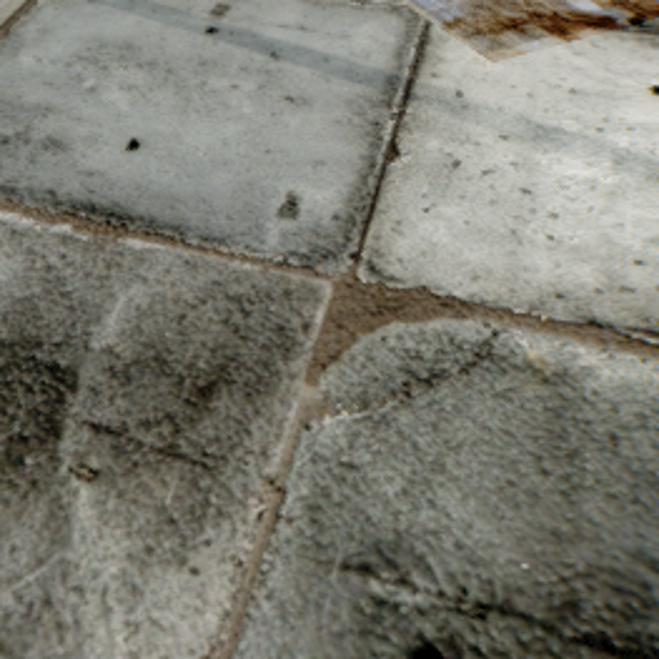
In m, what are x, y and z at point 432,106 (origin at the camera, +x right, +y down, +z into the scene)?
(0.40, -0.94, 3.50)

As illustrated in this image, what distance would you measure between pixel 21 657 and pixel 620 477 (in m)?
1.58

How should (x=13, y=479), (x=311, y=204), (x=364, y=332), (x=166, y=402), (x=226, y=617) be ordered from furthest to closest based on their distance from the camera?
(x=311, y=204) > (x=364, y=332) > (x=166, y=402) > (x=13, y=479) > (x=226, y=617)

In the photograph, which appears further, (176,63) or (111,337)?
(176,63)

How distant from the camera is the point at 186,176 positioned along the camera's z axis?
119 inches

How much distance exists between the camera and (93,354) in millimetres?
2370

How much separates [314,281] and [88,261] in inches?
30.2

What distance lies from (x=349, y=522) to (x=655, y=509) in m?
0.77

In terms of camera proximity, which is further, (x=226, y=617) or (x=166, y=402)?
(x=166, y=402)

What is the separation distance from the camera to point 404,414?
7.77 ft

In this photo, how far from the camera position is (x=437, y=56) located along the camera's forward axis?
3802 mm

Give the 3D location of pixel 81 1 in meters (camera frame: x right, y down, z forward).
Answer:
(-1.30, -1.72, 3.96)

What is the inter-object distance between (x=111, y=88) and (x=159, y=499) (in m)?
2.09

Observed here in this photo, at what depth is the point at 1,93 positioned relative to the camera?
3.31m

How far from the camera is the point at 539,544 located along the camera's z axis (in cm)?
215

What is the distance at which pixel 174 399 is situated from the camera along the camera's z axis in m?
2.30

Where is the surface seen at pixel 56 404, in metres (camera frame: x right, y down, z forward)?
(-0.80, 0.22, 2.23)

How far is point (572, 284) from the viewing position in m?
2.82

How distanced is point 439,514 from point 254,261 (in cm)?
104

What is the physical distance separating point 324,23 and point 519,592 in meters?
2.87

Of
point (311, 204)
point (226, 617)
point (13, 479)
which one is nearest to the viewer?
point (226, 617)

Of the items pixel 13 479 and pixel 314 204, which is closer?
pixel 13 479

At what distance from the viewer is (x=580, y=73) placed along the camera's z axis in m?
3.78
